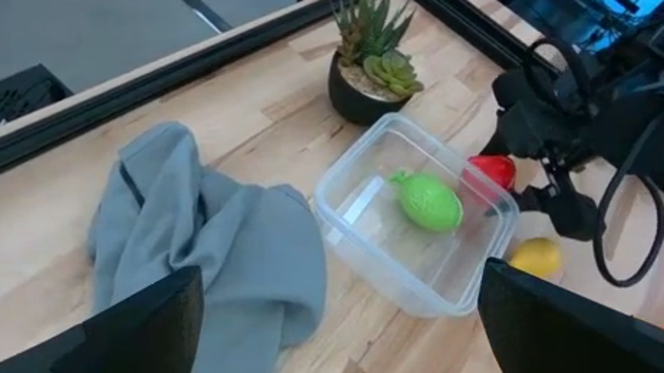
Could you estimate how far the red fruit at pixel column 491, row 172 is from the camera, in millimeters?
I'd say 520 mm.

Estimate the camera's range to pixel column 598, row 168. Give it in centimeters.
Close to 71.0 cm.

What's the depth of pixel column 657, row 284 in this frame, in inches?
Close to 23.8 in.

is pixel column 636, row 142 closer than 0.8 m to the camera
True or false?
True

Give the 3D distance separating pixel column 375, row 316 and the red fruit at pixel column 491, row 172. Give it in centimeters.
Around 21.0 cm.

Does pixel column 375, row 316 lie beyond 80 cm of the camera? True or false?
False

